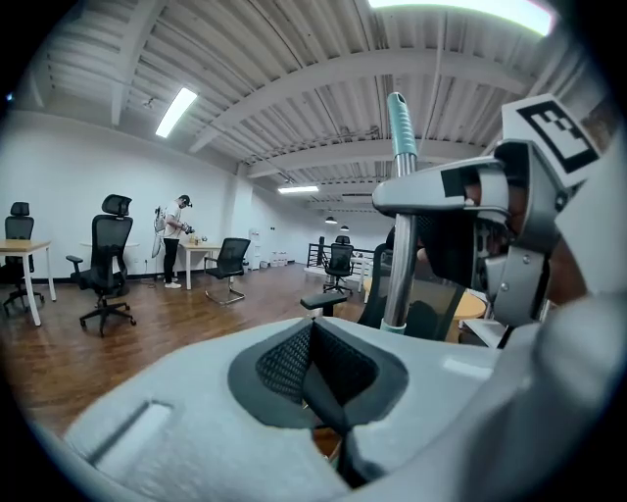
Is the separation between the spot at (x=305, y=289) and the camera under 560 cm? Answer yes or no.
Yes.
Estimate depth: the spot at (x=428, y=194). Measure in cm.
8.4 cm.
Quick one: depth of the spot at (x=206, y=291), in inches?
80.1 in.
